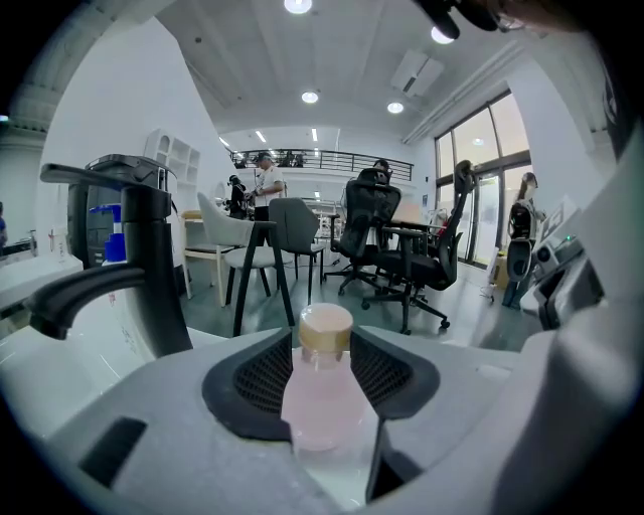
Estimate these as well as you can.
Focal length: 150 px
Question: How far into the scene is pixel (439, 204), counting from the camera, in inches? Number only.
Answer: 179.5

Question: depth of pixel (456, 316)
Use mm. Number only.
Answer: 1034

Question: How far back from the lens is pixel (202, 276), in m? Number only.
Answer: 1.479

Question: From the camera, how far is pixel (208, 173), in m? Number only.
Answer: 2.414

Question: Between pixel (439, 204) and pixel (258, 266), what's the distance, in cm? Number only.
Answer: 622.4

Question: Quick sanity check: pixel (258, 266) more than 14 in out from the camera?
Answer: Yes.

